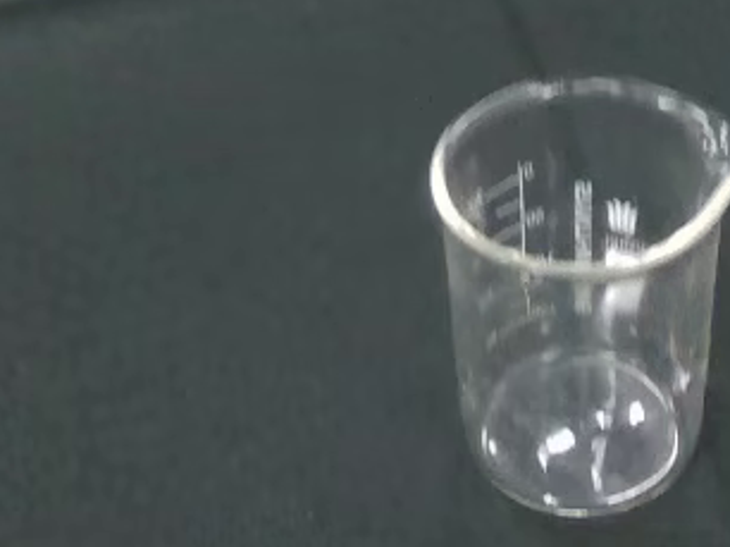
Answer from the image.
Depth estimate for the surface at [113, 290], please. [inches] 18.0
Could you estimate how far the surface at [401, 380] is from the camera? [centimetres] 42.0
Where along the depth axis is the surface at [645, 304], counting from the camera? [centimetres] 32.2
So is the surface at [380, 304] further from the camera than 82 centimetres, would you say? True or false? False.
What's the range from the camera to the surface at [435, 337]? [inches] 16.9
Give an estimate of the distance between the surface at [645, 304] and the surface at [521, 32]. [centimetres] 22.8
